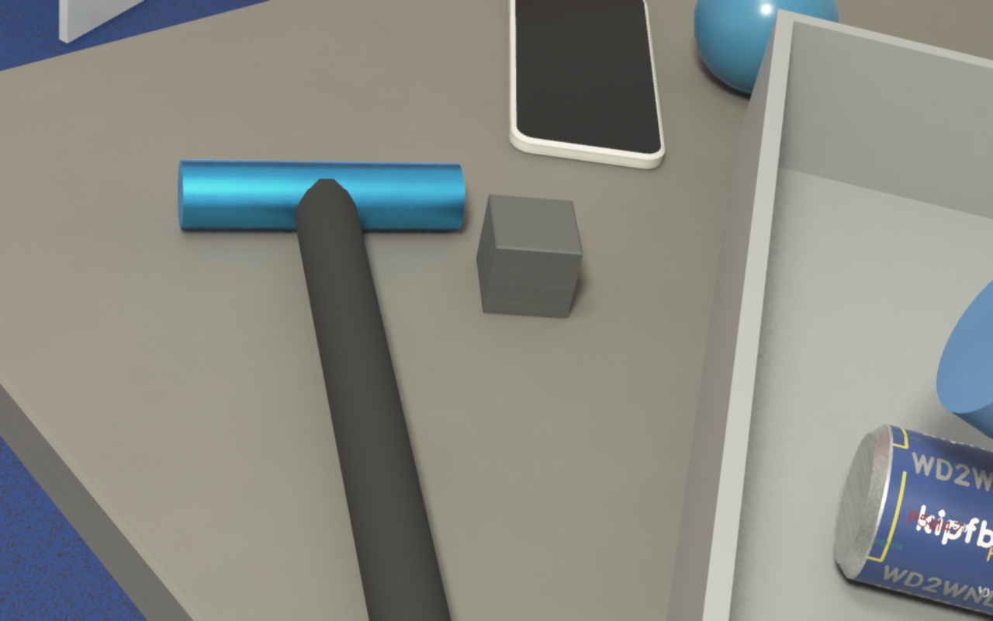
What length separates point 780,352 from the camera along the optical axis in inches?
26.94

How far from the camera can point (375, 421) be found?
586 millimetres

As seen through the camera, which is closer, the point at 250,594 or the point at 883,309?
the point at 250,594

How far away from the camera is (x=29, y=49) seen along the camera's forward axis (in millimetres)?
2288

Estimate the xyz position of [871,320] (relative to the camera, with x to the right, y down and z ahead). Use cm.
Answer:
(15.1, 0.4, 70.9)

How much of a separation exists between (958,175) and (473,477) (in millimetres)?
288

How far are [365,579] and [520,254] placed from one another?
6.37 inches

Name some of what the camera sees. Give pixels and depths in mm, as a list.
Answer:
- block (528, 256): 660 mm

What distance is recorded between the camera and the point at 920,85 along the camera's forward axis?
74.5 cm

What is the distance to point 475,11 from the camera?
848mm

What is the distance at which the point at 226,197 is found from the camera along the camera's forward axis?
672mm

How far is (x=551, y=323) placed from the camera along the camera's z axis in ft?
2.229

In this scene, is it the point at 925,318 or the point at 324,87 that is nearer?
the point at 925,318

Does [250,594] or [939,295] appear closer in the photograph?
[250,594]

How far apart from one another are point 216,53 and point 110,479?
264mm

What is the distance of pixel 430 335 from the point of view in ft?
2.173

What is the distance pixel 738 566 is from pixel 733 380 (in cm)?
7.5

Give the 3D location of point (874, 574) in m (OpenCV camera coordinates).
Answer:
(0.123, 0.086, 0.574)
